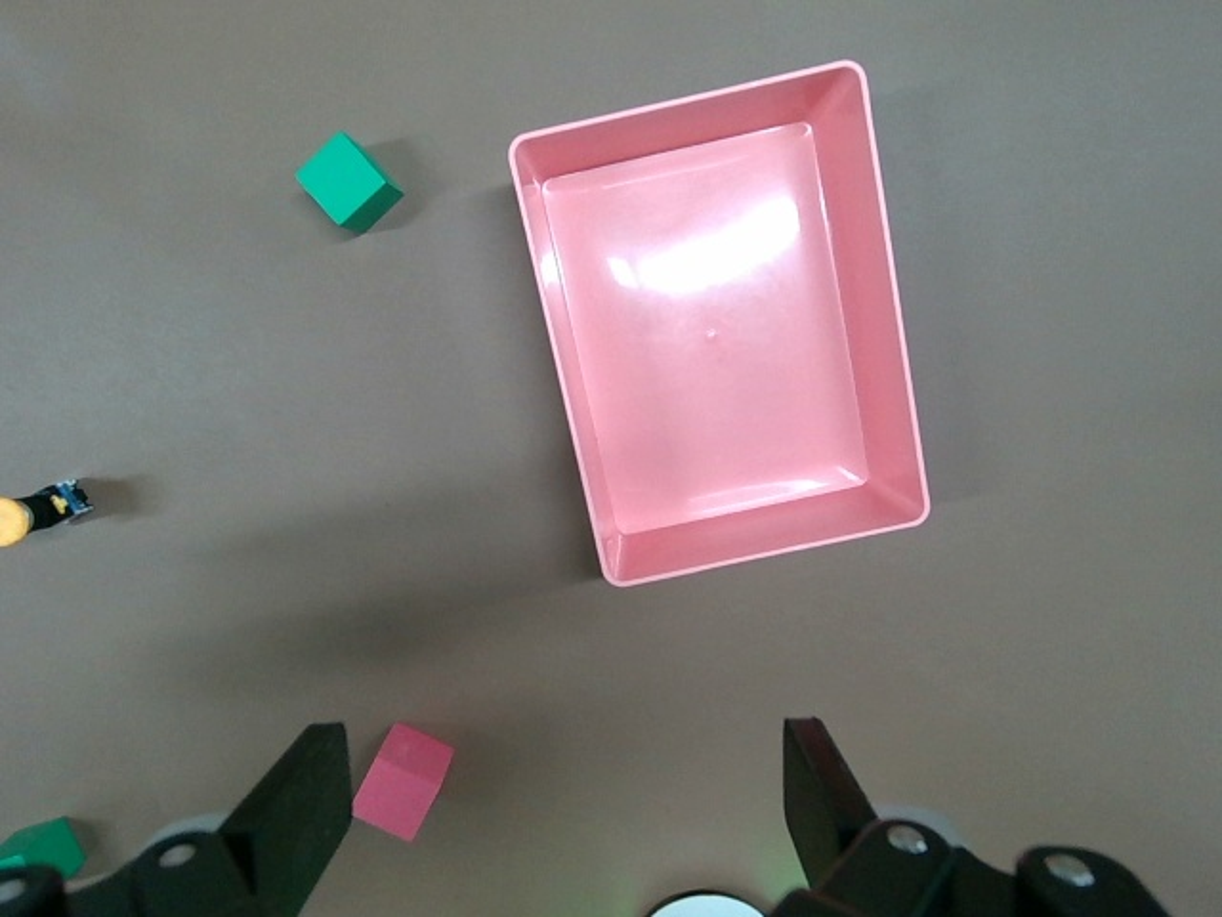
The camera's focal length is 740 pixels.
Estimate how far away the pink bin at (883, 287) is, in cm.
51.6
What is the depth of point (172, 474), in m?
0.630
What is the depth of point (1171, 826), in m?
0.681
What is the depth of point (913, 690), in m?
0.659
